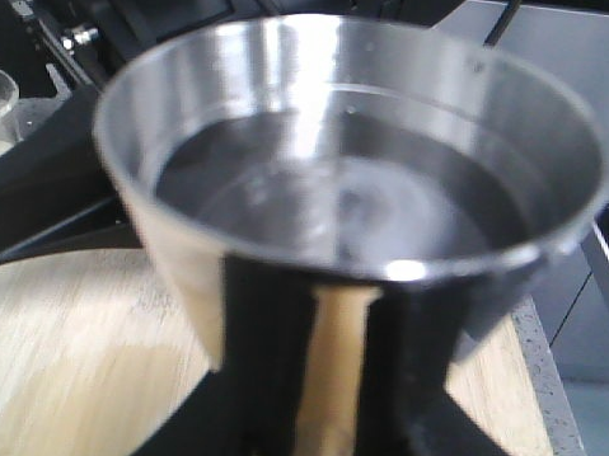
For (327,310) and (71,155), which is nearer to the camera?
(327,310)

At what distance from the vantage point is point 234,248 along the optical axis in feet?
0.178

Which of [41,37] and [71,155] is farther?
[41,37]

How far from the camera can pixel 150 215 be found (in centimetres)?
6.2

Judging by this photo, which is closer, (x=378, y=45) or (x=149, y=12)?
(x=378, y=45)

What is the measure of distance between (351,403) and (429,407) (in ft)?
0.039

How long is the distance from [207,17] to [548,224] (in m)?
0.154

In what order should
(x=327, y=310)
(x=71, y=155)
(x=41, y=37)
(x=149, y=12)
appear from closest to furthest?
(x=327, y=310) < (x=71, y=155) < (x=149, y=12) < (x=41, y=37)

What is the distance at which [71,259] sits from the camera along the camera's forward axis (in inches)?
9.31

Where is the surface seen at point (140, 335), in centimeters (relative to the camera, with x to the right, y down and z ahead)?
(-5.5, 3.6, 21.5)

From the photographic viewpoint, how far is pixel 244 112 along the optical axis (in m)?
0.104

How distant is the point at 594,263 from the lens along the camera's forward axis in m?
0.459

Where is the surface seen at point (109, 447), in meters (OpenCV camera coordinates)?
(-0.055, 0.063, 0.187)

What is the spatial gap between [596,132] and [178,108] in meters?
0.059

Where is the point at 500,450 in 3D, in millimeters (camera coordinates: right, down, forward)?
(21, 24, 70)

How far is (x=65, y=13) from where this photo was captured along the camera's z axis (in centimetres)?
23.1

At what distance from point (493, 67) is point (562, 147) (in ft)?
0.055

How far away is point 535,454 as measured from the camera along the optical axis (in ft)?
0.649

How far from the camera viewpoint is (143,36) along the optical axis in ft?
0.662

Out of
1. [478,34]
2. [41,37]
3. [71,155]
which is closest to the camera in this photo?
[71,155]

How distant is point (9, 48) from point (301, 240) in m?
0.185

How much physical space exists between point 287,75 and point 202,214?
0.027m

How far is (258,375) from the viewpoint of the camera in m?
0.067
